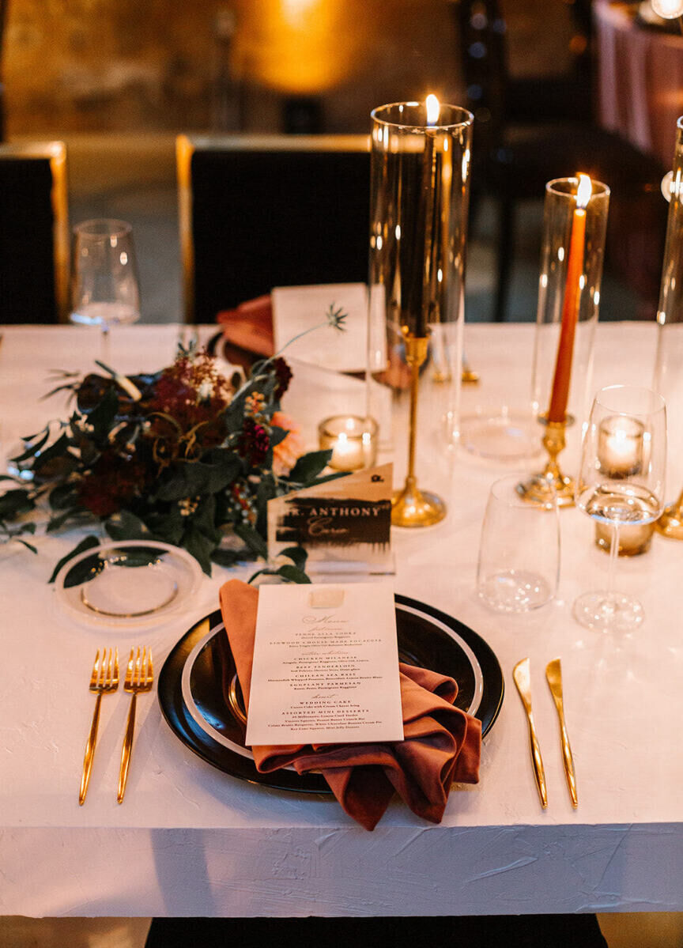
[request] If I set the wine glass at pixel (621, 487) beside the glass cylinder candle holder at pixel (418, 271), which one is bigger? Use a full sentence.
[reply] Size-wise, of the wine glass at pixel (621, 487) and the glass cylinder candle holder at pixel (418, 271), the bigger one is the glass cylinder candle holder.
[request] From end to end, how long is the orange taper candle at pixel (570, 305) in feet? Use a full sentence.
[reply] End to end, the orange taper candle at pixel (570, 305) spans about 0.8 ft.
[request] In the real world, how wide is the glass cylinder candle holder at pixel (418, 271) in feet? Use a full sentence.
[reply] The real-world width of the glass cylinder candle holder at pixel (418, 271) is close to 0.3 ft.
[request] Of the orange taper candle at pixel (570, 305) and the folded cloth napkin at pixel (373, 763), which one is farther from the camera? Use a full sentence.
[reply] Depth comparison of the folded cloth napkin at pixel (373, 763) and the orange taper candle at pixel (570, 305): the farther is the orange taper candle.
[request] Before I pick it up, is the wine glass at pixel (621, 487) wider than 0.2 ft? True or false?
[reply] true
